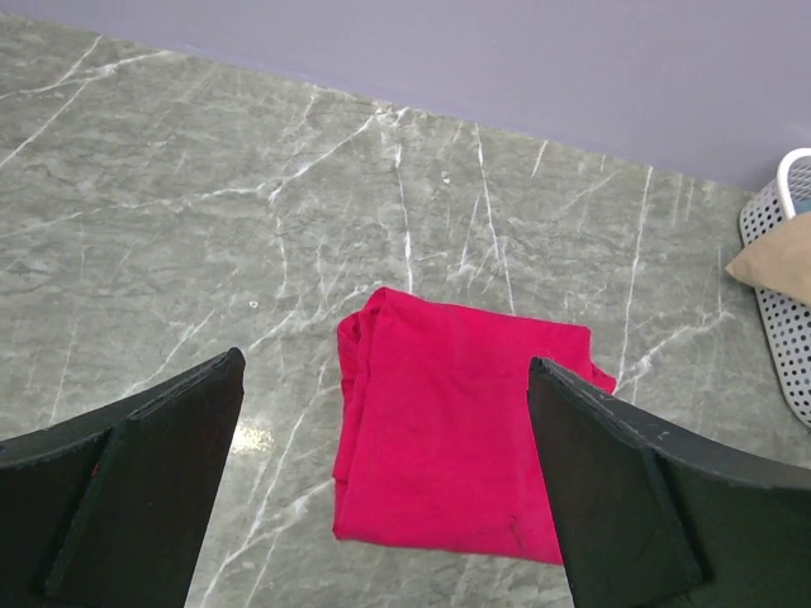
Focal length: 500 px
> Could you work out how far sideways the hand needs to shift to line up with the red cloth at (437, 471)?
For the fingers to line up with the red cloth, the hand should shift 3.3cm to the right.
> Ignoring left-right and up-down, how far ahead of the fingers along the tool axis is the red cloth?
The axial distance from the jaws to the red cloth is 7.4cm.
